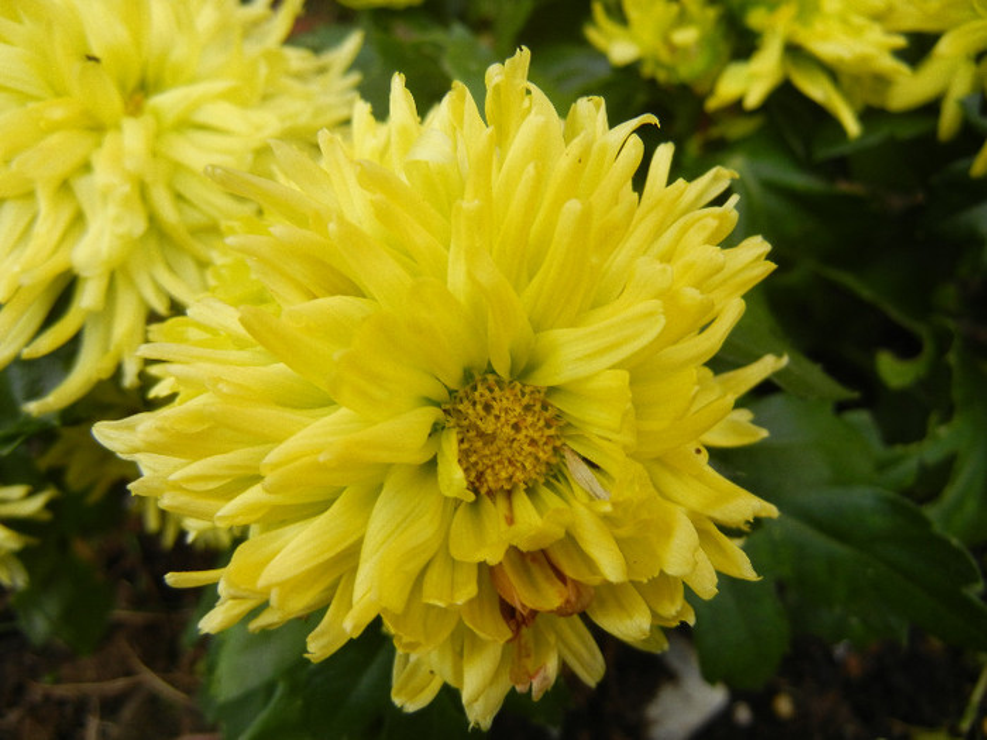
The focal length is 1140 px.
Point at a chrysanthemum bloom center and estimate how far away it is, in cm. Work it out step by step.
Position in the image: (504, 433)
Edge pixels: (477, 378), (529, 484)
Size in pixels = √((529 − 477)² + (484 − 378)²) = 118 px
True size ≈ 1.7 cm
Distance = focal length × true size ÷ size in pixels = 1140 × 1.7 ÷ 118 = 16.4 cm
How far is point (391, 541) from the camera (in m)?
0.16
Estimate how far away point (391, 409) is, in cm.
15.9
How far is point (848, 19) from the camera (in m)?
0.23
